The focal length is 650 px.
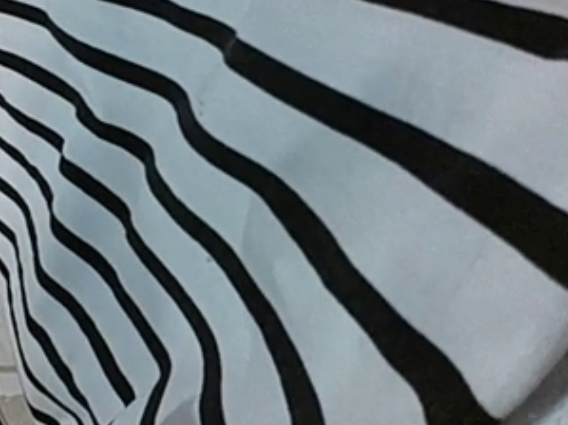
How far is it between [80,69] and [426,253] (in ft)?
0.402

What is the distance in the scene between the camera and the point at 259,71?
0.099m

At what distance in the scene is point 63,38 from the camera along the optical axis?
0.165 m

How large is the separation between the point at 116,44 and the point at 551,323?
0.120 metres

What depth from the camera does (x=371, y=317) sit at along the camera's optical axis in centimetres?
7.3

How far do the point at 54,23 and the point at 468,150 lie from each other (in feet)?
0.460

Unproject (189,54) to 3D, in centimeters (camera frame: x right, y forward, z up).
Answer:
(-1.8, 12.2, 3.1)

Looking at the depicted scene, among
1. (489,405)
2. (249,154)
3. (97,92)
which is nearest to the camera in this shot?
(489,405)

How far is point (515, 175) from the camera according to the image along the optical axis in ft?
0.198

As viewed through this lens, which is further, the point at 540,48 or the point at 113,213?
the point at 113,213

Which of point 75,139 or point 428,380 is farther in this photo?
point 75,139

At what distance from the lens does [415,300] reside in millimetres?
68

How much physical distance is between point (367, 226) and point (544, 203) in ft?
0.078

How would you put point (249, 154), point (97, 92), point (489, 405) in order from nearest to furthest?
1. point (489, 405)
2. point (249, 154)
3. point (97, 92)

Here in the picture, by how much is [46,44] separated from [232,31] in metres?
0.092

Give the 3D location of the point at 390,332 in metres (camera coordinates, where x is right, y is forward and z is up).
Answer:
(0.012, 0.070, -0.013)

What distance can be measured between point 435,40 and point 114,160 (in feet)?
0.339

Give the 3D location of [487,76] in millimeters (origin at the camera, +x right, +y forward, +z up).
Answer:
(21, 65, 14)

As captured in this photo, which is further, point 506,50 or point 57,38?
point 57,38

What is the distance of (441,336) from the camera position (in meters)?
0.064

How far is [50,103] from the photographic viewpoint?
181 millimetres

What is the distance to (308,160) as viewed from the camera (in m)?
0.088

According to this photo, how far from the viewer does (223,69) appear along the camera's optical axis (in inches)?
4.28
